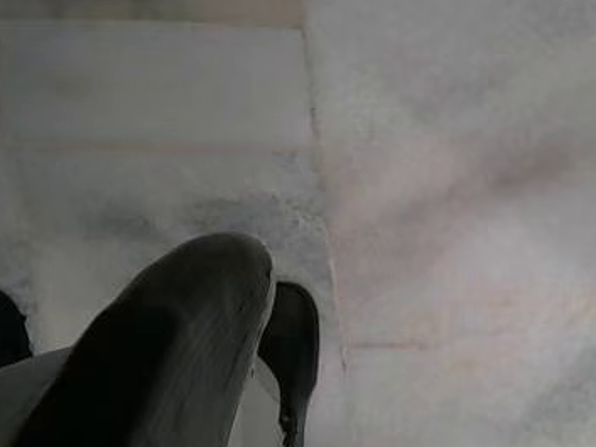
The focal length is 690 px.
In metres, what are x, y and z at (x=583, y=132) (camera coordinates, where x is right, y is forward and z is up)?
(0.267, 0.612, 0.085)

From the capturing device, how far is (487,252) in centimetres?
62.2

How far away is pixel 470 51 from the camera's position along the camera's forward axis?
62.9 cm

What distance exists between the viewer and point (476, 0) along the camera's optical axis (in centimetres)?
63.0

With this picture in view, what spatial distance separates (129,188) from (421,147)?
0.914 feet

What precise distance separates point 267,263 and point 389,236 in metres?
0.531

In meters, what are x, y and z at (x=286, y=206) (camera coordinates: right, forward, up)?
(-0.009, 0.649, 0.015)

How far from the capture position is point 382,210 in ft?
2.088

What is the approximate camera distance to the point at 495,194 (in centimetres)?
62.2

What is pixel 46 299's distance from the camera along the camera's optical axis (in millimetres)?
679

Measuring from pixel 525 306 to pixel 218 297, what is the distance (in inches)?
22.76

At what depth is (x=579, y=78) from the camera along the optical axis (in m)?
0.614

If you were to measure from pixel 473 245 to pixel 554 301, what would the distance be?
92 millimetres

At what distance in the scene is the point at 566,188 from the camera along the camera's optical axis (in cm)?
61.3

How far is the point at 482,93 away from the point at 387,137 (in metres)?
0.098

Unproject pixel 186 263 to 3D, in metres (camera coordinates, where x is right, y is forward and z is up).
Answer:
(-0.015, 0.094, -0.006)

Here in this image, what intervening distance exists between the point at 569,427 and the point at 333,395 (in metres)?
0.224

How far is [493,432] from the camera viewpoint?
620 millimetres
